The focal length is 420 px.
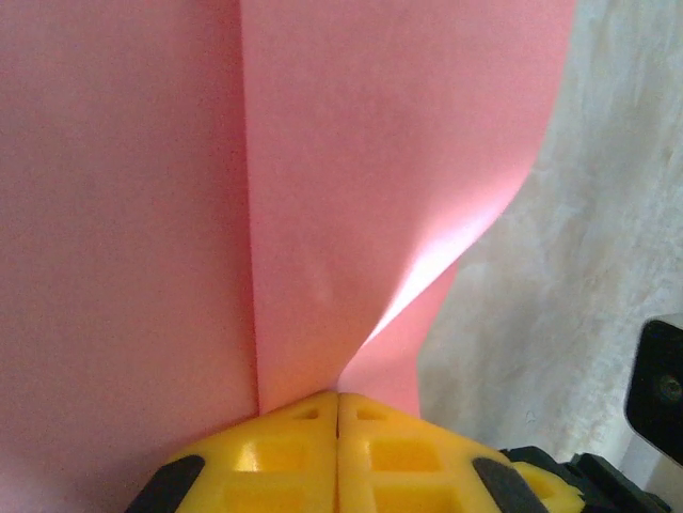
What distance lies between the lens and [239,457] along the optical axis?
66 mm

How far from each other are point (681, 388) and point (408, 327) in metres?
0.10

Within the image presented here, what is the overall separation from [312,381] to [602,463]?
4.98 inches

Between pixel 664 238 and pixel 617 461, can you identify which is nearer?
pixel 664 238

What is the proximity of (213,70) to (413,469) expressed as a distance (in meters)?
0.07

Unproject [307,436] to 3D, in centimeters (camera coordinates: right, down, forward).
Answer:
(-0.4, 3.0, 7.0)

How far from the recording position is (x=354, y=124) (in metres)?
0.07

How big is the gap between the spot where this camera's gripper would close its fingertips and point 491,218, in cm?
6.2

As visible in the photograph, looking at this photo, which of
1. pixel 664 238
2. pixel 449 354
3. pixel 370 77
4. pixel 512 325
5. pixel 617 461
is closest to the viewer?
pixel 370 77

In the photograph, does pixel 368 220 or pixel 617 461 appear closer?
pixel 368 220

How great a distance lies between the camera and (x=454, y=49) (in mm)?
76

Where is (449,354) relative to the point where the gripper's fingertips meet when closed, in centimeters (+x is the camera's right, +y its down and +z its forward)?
(3.3, -0.7, 3.0)

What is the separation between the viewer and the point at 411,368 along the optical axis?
0.357 feet

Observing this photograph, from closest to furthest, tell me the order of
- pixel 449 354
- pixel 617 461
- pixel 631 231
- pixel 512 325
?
pixel 449 354 → pixel 512 325 → pixel 631 231 → pixel 617 461

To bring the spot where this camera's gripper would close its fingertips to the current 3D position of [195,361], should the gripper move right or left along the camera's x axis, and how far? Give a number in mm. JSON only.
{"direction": "left", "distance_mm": 23}

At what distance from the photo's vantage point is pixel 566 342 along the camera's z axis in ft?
0.65

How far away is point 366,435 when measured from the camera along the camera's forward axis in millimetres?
71

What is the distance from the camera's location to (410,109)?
74mm

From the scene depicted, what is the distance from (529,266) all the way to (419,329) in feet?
0.20

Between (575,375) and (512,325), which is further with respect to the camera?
(575,375)

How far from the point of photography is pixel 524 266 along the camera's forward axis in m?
0.14

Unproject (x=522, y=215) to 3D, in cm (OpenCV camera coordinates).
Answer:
(5.7, -1.4, 12.7)

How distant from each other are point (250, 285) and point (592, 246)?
170 millimetres

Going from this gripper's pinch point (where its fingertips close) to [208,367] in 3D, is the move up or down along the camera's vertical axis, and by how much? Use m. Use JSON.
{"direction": "up", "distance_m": 0.017}

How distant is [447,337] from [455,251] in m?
0.03

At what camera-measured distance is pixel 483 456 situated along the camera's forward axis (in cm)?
6.4

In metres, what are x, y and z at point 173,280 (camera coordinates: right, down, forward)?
(-0.023, 0.003, 0.060)
